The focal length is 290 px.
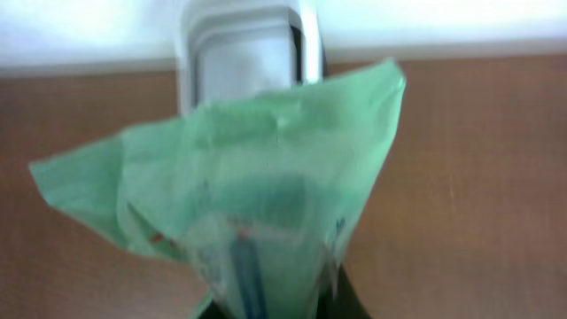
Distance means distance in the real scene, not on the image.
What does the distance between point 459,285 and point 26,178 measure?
1.390ft

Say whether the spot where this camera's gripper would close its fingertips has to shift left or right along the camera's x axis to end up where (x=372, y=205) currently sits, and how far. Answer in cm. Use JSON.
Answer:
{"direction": "right", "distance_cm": 6.6}

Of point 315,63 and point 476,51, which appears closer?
point 315,63

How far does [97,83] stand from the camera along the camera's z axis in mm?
324

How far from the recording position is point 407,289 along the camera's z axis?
0.185m

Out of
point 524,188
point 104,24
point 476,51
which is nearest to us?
point 524,188

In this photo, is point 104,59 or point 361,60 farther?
point 104,59

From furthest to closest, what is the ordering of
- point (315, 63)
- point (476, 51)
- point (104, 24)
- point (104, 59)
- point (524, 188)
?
point (104, 59) > point (104, 24) > point (476, 51) > point (524, 188) > point (315, 63)

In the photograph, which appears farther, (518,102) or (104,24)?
(104,24)

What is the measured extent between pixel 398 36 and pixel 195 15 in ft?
0.521

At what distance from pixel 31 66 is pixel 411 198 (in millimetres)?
473

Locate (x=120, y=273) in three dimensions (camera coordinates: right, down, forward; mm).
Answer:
(-140, 101, 250)

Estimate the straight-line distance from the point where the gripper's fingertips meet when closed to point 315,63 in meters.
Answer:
0.110

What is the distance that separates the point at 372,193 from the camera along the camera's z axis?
207 mm

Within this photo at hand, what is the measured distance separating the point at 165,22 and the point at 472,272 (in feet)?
1.036

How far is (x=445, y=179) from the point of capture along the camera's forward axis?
0.196 meters

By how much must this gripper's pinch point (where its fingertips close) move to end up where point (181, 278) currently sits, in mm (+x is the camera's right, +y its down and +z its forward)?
(-81, 63, 138)

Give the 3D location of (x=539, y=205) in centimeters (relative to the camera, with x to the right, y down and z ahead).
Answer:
(16.0, 2.9, 17.7)

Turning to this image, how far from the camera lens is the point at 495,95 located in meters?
0.200

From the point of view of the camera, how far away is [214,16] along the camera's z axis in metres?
0.176

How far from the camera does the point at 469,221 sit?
18.5 centimetres

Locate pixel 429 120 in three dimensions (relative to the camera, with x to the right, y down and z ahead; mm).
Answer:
(108, -27, 209)

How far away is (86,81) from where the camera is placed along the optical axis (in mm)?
330

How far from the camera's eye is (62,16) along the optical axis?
0.916 feet

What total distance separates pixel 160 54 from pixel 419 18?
25.1 centimetres

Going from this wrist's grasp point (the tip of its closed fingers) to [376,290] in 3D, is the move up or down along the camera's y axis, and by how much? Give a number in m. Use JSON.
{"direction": "down", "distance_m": 0.053}

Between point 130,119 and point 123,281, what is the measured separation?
156 millimetres
